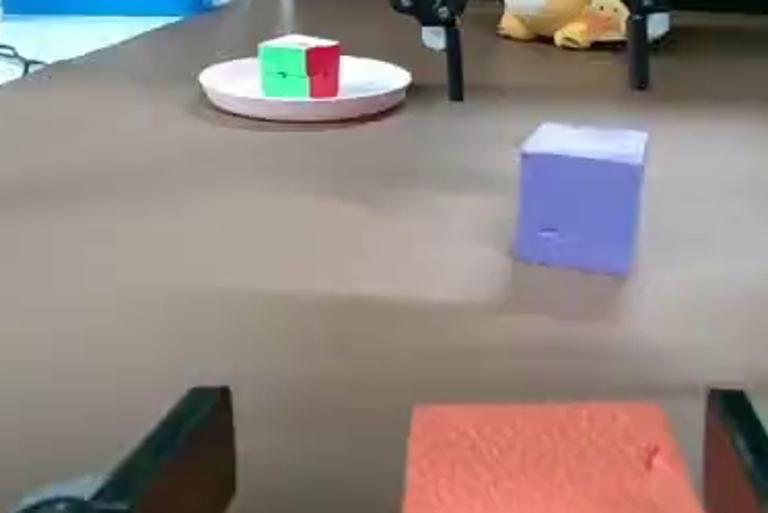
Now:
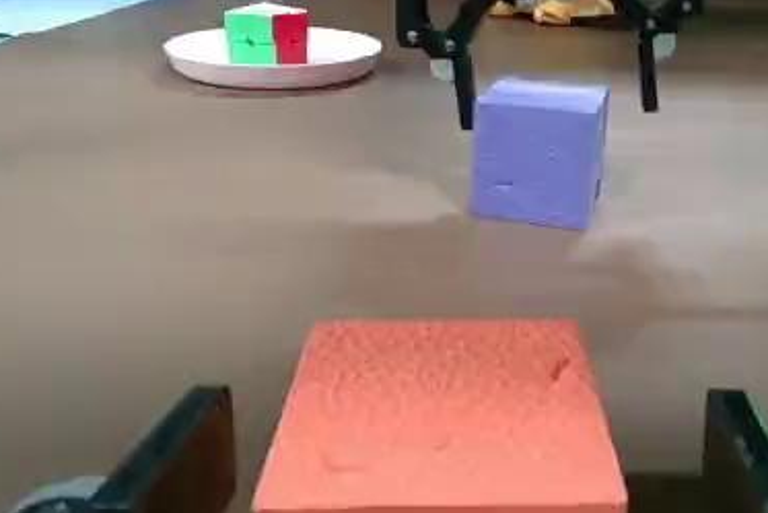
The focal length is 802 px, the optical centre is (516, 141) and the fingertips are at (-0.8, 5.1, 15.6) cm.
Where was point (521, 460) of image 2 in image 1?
out of view
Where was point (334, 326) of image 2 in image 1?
[433, 412]
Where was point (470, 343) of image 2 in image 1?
[564, 429]
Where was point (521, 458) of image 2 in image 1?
out of view
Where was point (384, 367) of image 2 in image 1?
[488, 458]
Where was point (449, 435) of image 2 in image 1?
out of view
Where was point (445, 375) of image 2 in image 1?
[547, 466]
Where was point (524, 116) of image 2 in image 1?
[569, 166]
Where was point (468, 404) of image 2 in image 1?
[573, 496]
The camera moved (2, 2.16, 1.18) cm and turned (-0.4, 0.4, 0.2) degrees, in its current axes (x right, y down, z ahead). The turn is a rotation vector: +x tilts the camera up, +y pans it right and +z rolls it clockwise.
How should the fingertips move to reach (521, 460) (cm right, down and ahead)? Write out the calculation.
In image 1: out of view, so can't triangulate
Depth by eye ~ 13.8 cm
Right of the camera = (x - centre x) * depth / focal length = (521 - 516) * 13.8 / 802 = 0.1 cm
Down from the camera = (y - centre y) * depth / focal length = (460 - 141) * 13.8 / 802 = 5.5 cm
Offset = (right, down, depth) - fingertips = (0.1, 5.5, 13.8) - (-0.8, 5.1, 15.6) = (0.9, 0.4, -1.8) cm
If I closed now, would that point be between the fingertips? yes
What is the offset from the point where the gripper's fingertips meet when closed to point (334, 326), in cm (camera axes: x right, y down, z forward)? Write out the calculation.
In image 1: (433, 412)
Lens distortion: small
Without the rotation = (433, 412) rotated by (0.4, -0.4, -0.2) degrees = (428, 406)
Disparity in x = 428 - 334 = 94 px
Pixels from centre = 428 - 516 = -88 px
Depth = (focal length * move right - pixels from centre * move ahead) / disparity = (802 * 2 - (-88) * 1.18) / 94 = (1604 - (-103.84)) / 94 = 1707.84 / 94 = 18.2 cm
Right of the camera = (x - centre x) * depth / focal length = (334 - 516) * 18.2 / 802 = -4.1 cm
Down from the camera = (y - centre y) * depth / focal length = (326 - 141) * 18.2 / 802 = 4.2 cm
Offset = (right, down, depth) - fingertips = (-4.1, 4.2, 18.2) - (-0.8, 5.1, 15.6) = (-3.3, -0.9, 2.6) cm
If I closed now, would that point be between the fingertips? no
